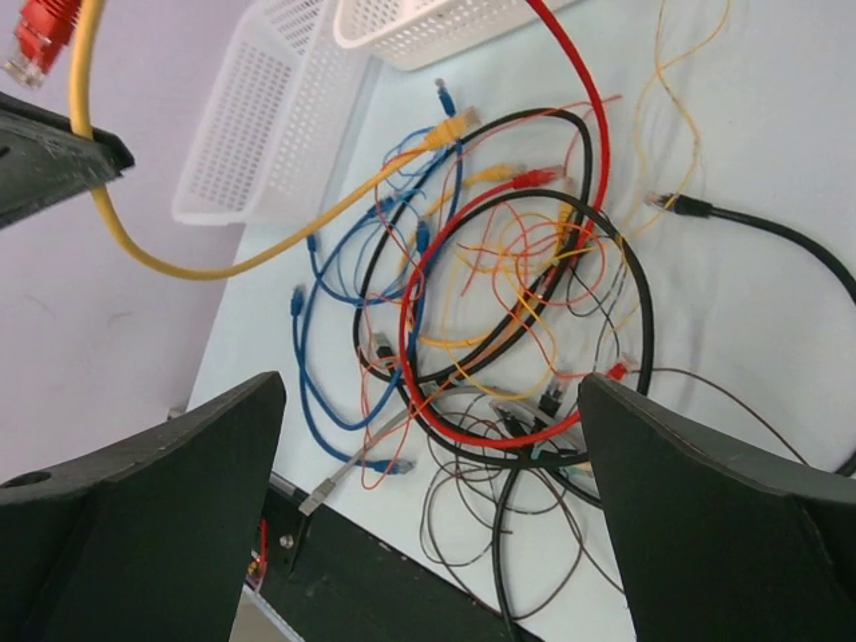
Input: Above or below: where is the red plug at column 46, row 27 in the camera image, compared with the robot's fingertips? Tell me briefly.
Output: In the camera image, the red plug at column 46, row 27 is above the robot's fingertips.
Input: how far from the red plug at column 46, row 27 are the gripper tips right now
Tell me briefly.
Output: The distance separating the red plug at column 46, row 27 from the fingertips is 0.186 m.
